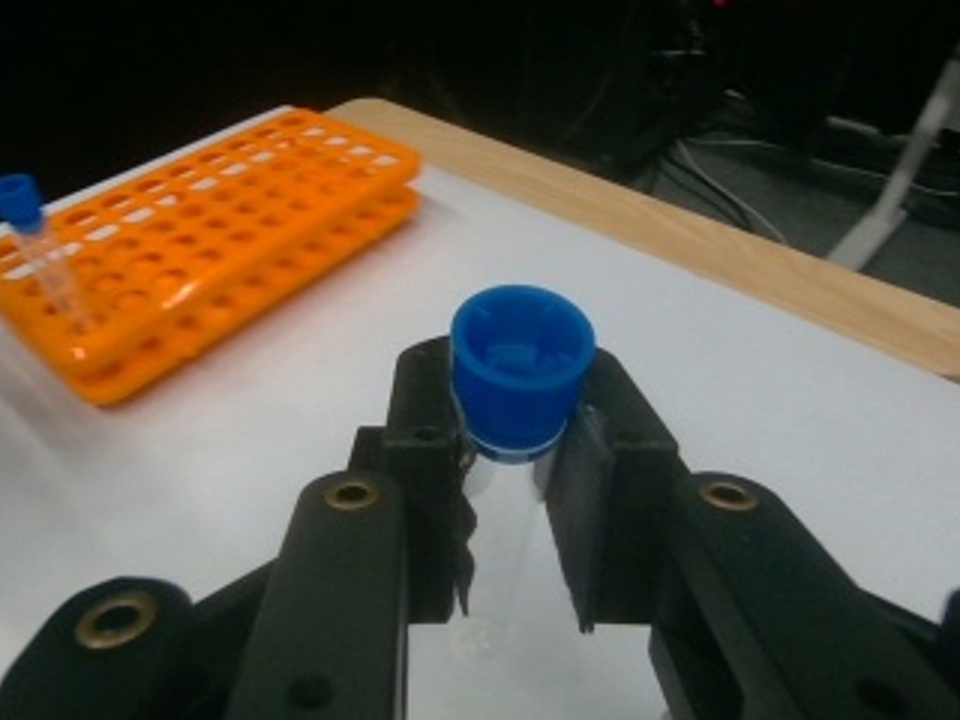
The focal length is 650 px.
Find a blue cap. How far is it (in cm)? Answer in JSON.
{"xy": [523, 346], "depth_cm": 9.1}
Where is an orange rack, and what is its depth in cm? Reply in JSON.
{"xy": [202, 241], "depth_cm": 34.6}
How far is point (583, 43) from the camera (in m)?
1.408
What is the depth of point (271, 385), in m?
0.335
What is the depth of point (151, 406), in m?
0.327
